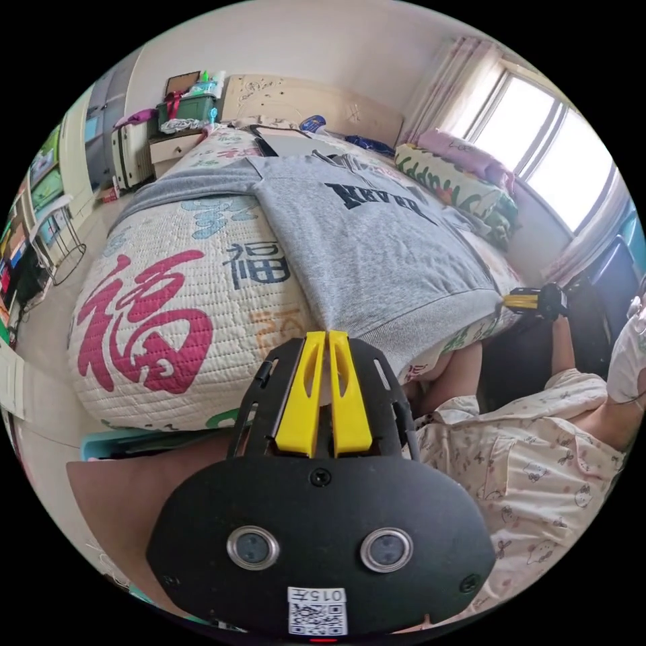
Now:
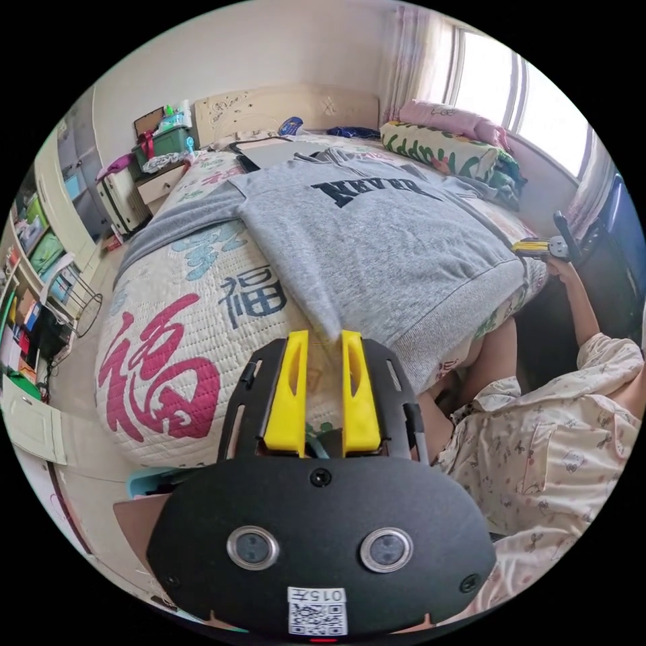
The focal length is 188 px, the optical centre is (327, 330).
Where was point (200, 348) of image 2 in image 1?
[198, 300]
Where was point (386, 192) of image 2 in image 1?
[390, 206]
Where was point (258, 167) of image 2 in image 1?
[276, 154]
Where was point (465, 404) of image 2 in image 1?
[425, 414]
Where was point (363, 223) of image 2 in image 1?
[366, 227]
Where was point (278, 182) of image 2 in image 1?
[294, 172]
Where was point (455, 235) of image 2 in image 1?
[442, 256]
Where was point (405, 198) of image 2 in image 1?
[405, 215]
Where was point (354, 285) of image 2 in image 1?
[351, 275]
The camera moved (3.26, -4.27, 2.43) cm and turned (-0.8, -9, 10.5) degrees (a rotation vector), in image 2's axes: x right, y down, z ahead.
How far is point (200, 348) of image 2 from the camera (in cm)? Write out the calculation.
In image 1: (198, 300)
Lens distortion: too large to triangulate
Depth by eye: about 24.7 cm
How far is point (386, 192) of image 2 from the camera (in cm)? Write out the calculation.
In image 1: (390, 206)
Lens distortion: too large to triangulate
Depth by eye: about 50.6 cm
